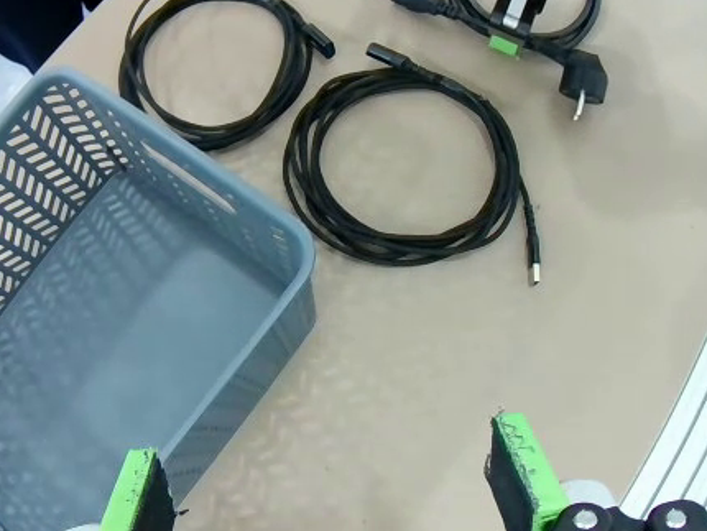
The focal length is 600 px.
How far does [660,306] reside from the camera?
1.301ft

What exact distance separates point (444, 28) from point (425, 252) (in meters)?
0.20

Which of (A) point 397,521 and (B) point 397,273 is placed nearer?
(A) point 397,521

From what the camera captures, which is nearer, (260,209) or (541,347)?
(260,209)

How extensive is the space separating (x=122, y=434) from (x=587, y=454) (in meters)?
0.32

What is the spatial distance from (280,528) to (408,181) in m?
0.26

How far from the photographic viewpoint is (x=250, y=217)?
0.32m

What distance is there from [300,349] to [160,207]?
152mm

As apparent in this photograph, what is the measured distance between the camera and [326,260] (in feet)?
1.37

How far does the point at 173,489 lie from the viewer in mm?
321

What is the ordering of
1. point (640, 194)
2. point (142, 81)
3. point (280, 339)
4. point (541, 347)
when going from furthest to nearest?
point (142, 81), point (640, 194), point (541, 347), point (280, 339)

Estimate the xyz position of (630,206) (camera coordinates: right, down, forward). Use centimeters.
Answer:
(21.1, -4.5, 41.9)

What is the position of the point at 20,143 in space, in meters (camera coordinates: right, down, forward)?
(-0.216, -0.080, 0.341)

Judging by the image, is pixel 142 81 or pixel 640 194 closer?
pixel 640 194

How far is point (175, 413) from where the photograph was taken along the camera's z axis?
388mm

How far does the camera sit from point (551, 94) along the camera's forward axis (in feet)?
1.47

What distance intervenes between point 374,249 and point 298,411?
0.402ft

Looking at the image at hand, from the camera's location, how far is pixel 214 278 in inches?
16.31

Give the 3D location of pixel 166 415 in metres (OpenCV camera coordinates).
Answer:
(-0.128, 0.104, 0.388)

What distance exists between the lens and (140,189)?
43.5cm

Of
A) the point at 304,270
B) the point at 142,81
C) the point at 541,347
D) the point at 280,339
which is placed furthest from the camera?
the point at 142,81

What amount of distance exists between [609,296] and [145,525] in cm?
37.0

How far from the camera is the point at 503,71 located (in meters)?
0.46
